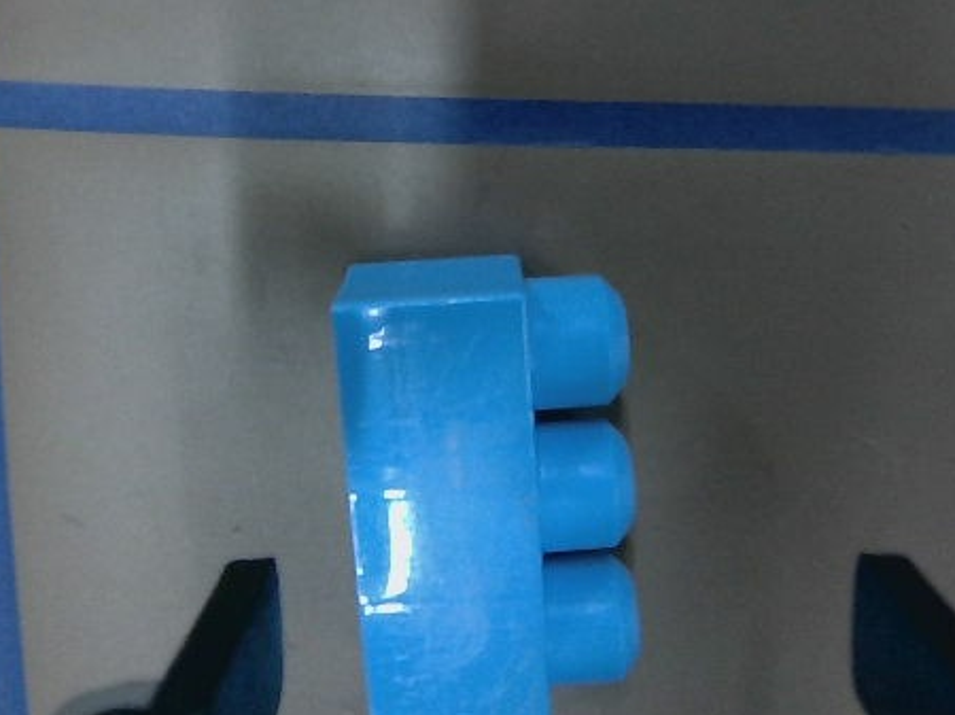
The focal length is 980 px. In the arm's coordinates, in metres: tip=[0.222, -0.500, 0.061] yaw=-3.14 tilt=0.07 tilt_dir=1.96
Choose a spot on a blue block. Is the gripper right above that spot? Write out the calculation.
Blue block: pixel (478, 501)
Spot straight below the gripper: (554, 475)
Gap right in the image ≈ -0.015 m
Gap up in the image ≈ -0.003 m
Image right, in the arm's axes = (cos(yaw), sin(yaw)) = (cos(-3.14), sin(-3.14)) = (-1.000, -0.002)
Image up, in the arm's axes = (-sin(yaw), cos(yaw)) = (0.002, -1.000)
Move = gap right × image right + gap up × image up = -0.015 × (-1.000, -0.002) + (-0.003) × (0.002, -1.000) = (0.015, 0.003) m
Goal = tip + move = (0.222, -0.500) + (0.015, 0.003) = (0.237, -0.497) m
Length of the move = √(0.015² + 0.003²) = 0.015 m
Lined up (within 0.02 m)? 0.015 < 0.02, so yes
